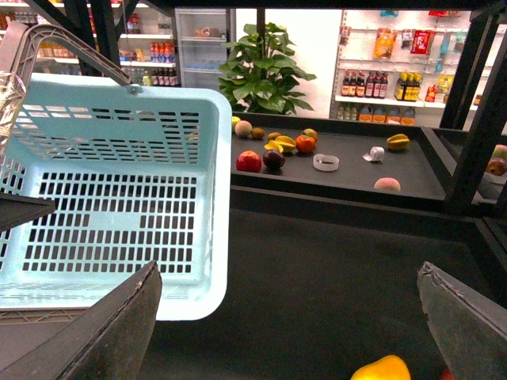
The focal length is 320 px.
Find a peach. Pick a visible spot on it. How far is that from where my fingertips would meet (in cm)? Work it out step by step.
Where the fingertips would meet: pixel (279, 265), depth ≈ 10.0 cm
Peach: pixel (387, 184), depth ≈ 99.3 cm
Ahead = object depth − fingertip depth = 99.3 − 10.0 = 89.3 cm
Right of the fingertips ≈ 41.3 cm
Down from the fingertips ≈ -5.5 cm
Total distance = √(ahead² + right² + down²) = √(89.3² + 41.3² + (-5.5)²) = 98.5 cm
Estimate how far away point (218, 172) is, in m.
0.353
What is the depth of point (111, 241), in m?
0.510
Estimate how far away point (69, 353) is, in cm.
6.2
